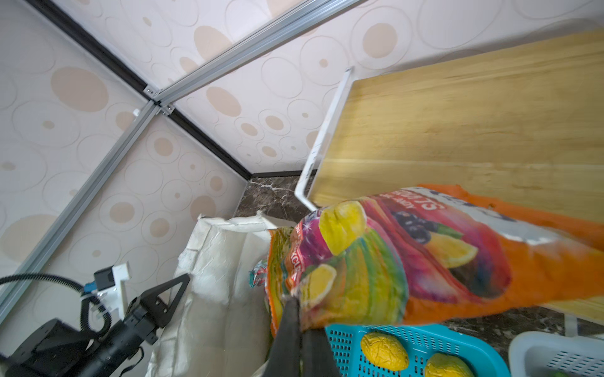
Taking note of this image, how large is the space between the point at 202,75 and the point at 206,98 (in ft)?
0.41

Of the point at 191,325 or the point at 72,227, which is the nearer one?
the point at 191,325

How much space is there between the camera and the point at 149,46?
526mm

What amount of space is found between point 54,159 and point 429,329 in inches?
33.78

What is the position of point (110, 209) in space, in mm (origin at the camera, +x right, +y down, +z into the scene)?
(-539, 60, 592)

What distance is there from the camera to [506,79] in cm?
20.8

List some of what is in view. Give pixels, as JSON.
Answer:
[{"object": "orange packet", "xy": [441, 261]}]

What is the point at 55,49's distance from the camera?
0.51 metres

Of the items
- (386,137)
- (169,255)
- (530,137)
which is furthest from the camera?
(169,255)

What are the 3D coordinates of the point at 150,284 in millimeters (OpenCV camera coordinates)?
(-481, 290, 668)

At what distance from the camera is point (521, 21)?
0.986 ft

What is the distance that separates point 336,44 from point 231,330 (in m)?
0.62

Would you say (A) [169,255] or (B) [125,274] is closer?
(B) [125,274]

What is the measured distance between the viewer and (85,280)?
547mm

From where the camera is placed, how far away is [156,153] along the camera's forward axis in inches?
27.14

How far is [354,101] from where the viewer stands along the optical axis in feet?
1.00

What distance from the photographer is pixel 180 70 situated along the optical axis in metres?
0.57

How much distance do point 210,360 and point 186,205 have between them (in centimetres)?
49.7
